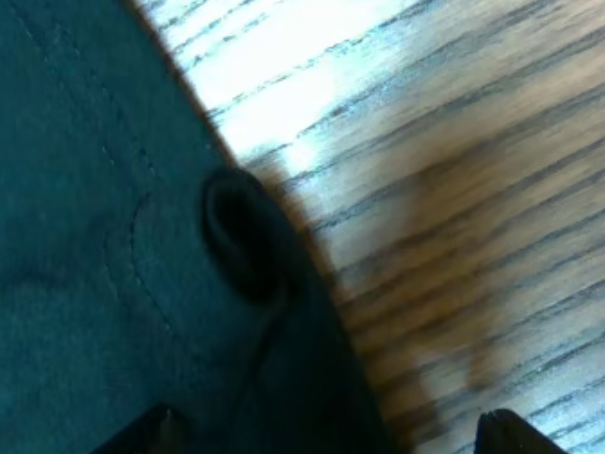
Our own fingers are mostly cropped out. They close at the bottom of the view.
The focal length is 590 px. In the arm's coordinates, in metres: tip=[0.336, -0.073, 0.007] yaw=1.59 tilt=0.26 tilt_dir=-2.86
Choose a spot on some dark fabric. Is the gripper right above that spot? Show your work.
Dark fabric: pixel (11, 296)
Where the gripper would land: (332, 398)
Offset right in the picture ~ -0.062 m
Offset up in the picture ~ 0.017 m
Picture right, in the arm's axes = (cos(yaw), sin(yaw)) = (cos(1.59), sin(1.59)) = (-0.019, 1.000)
Picture up, in the arm's axes = (-sin(yaw), cos(yaw)) = (-1.000, -0.019)
Move = offset right * picture right + offset up * picture up = -0.062 * (-0.019, 1.000) + 0.017 * (-1.000, -0.019) = (-0.016, -0.062) m
New position = tip + move = (0.336, -0.073) + (-0.016, -0.062) = (0.320, -0.135) m
Length of the move = sqrt((-0.016)**2 + (-0.062)**2) = 0.064 m
Lined up (within 0.02 m)? 0.064 >= 0.02, so no
